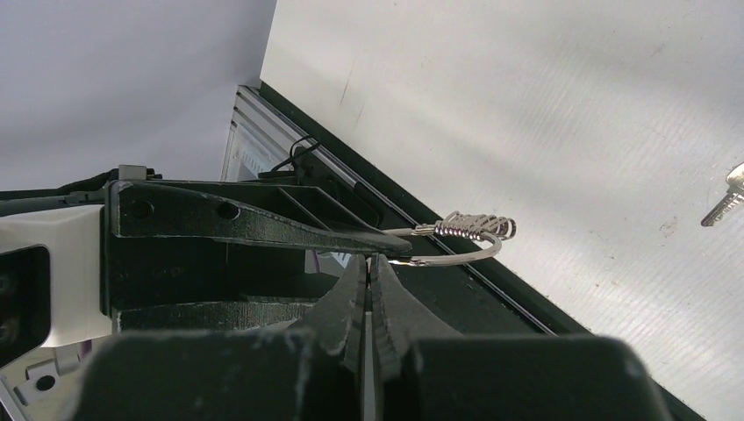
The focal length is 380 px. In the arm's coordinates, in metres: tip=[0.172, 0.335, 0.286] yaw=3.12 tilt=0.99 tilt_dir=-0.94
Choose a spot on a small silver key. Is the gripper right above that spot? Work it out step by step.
Small silver key: at (714, 214)
Where the gripper would land: (571, 201)
Error right in the image ≈ 0.098 m
Error up in the image ≈ -0.003 m
Image right, in the arm's axes = (cos(yaw), sin(yaw)) = (cos(3.12), sin(3.12)) = (-1.000, 0.022)
Image up, in the arm's axes = (-sin(yaw), cos(yaw)) = (-0.022, -1.000)
Move = error right * image right + error up * image up = 0.098 * (-1.000, 0.022) + (-0.003) * (-0.022, -1.000) = (-0.098, 0.005) m
New position = tip + move = (0.172, 0.335) + (-0.098, 0.005) = (0.074, 0.340) m
Length of the move = sqrt((-0.098)^2 + 0.005^2) = 0.098 m
Lined up (within 0.02 m)? 0.098 >= 0.02, so no
